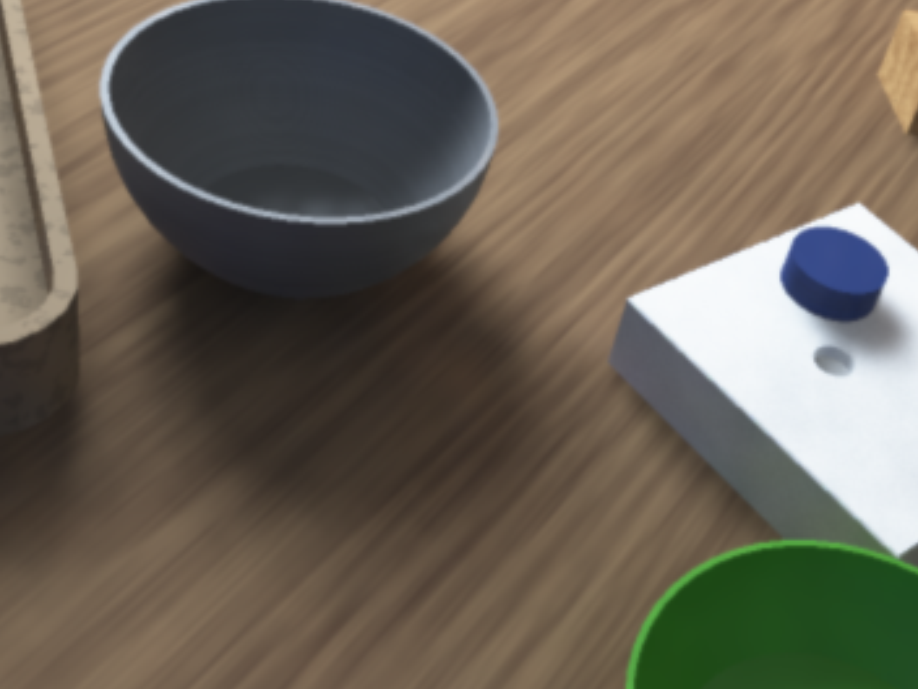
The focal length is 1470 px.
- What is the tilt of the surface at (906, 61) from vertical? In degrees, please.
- 0 degrees
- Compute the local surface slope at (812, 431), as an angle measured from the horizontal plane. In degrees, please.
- 0 degrees
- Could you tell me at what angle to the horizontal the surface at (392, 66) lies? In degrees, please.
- 76 degrees
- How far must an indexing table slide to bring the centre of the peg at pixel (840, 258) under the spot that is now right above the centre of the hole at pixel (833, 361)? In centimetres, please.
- 2.5 cm
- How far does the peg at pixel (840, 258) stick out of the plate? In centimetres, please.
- 0.9 cm
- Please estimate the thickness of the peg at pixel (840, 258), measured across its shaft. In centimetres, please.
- 2.3 cm
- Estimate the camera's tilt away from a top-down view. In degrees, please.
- 47 degrees
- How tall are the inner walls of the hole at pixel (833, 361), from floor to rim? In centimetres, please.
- 0.3 cm
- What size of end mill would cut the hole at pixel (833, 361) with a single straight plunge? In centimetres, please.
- 1.0 cm
